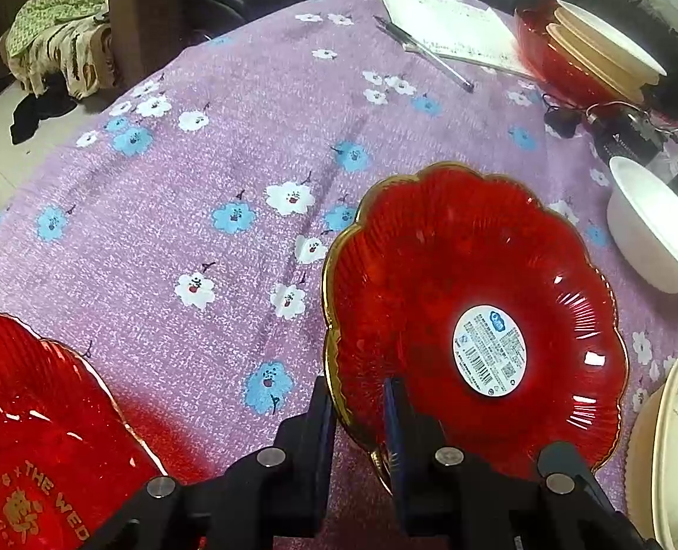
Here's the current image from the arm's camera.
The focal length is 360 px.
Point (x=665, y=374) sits 17.4 cm from the camera.
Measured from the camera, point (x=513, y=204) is 17.1 cm away.
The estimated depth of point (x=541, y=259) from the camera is 17.1 cm.
